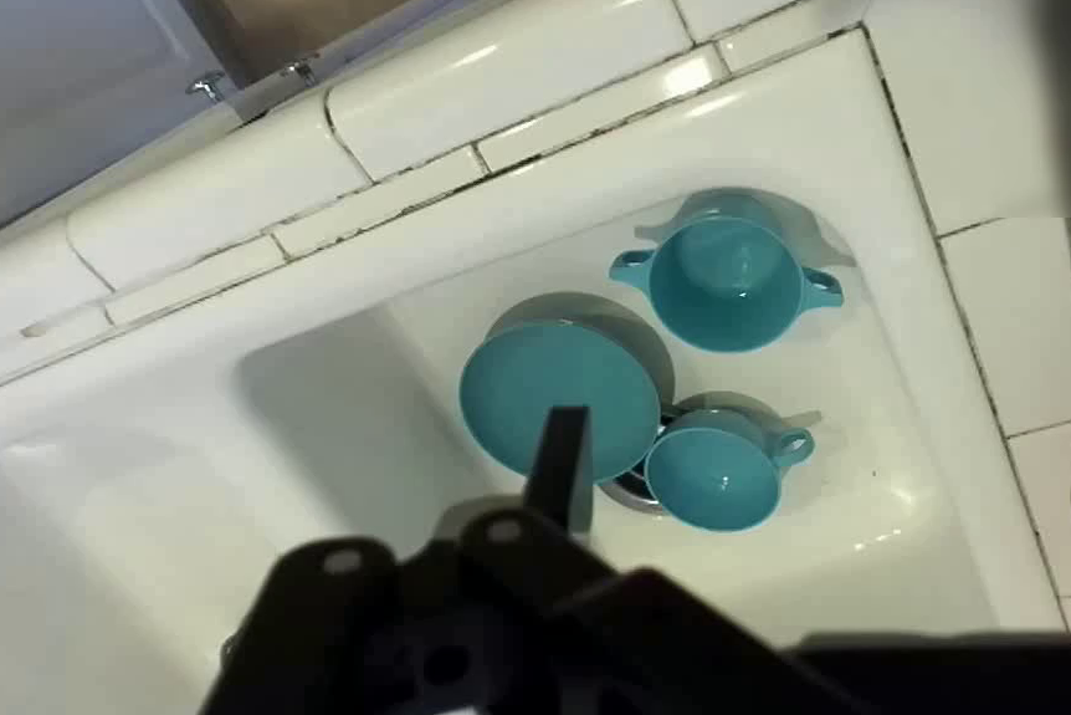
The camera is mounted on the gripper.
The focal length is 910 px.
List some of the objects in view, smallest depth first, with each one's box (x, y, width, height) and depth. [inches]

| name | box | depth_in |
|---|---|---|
| teal cup | [609, 193, 235, 160] | 24.6 |
| teal plate | [460, 322, 200, 160] | 26.9 |
| teal cup | [645, 409, 170, 123] | 28.0 |
| metal sink drain | [599, 407, 82, 108] | 29.8 |

